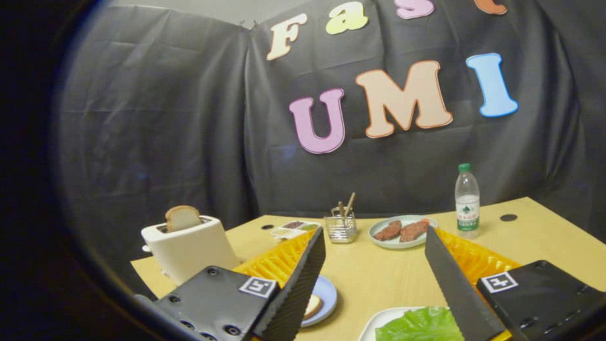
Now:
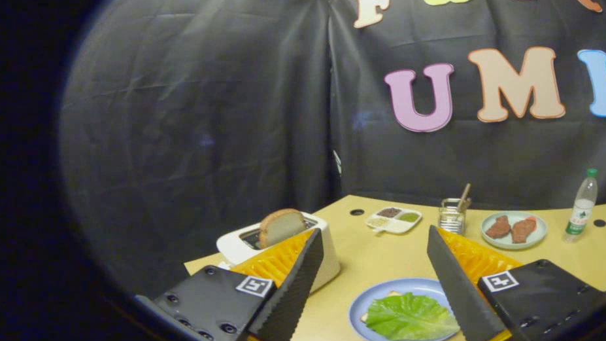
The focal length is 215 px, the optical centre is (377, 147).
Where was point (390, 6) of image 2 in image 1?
[298, 37]
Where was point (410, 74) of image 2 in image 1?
[309, 101]
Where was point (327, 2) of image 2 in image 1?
[248, 35]
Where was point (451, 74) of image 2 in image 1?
[342, 98]
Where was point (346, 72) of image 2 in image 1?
[257, 102]
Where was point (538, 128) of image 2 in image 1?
[428, 137]
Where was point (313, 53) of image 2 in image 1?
[231, 84]
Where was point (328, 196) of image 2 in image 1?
[247, 217]
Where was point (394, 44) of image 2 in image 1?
[297, 75]
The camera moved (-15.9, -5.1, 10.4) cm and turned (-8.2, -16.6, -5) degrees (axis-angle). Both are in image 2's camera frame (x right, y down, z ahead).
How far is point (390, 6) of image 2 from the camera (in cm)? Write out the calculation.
Same point in image 1: (298, 37)
Lens distortion: too large to triangulate
Depth: about 86.2 cm
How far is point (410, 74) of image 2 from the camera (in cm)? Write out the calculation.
Same point in image 1: (309, 101)
Lens distortion: too large to triangulate
Depth: about 87.1 cm
